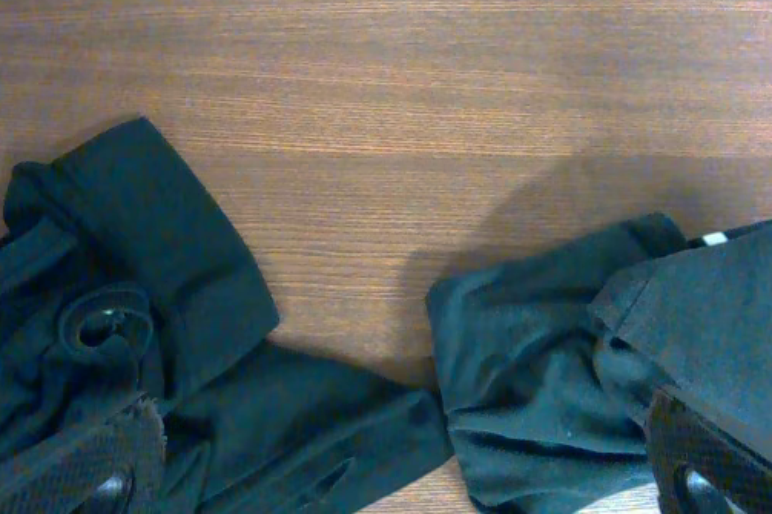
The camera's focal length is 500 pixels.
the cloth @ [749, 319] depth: 25.3 centimeters.
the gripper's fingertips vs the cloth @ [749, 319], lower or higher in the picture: Lower.
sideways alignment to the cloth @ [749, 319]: 17.5 centimeters right.
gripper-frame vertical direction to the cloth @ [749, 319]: Down.
